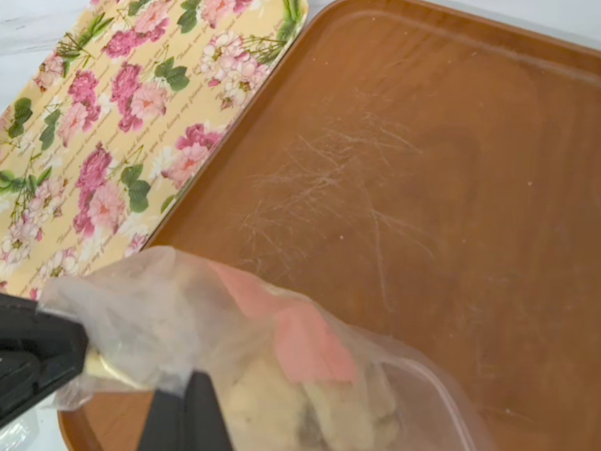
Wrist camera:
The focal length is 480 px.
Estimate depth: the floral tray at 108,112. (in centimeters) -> Maybe 34.5 centimeters.
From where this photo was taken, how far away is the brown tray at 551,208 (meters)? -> Roughly 0.243 meters from the viewpoint.
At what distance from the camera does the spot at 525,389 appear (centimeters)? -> I'd estimate 22.5 centimeters.
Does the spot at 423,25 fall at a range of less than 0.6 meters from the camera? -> Yep.
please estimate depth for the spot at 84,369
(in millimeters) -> That's 127 millimeters.
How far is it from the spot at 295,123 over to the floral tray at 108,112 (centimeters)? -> 15.7 centimeters
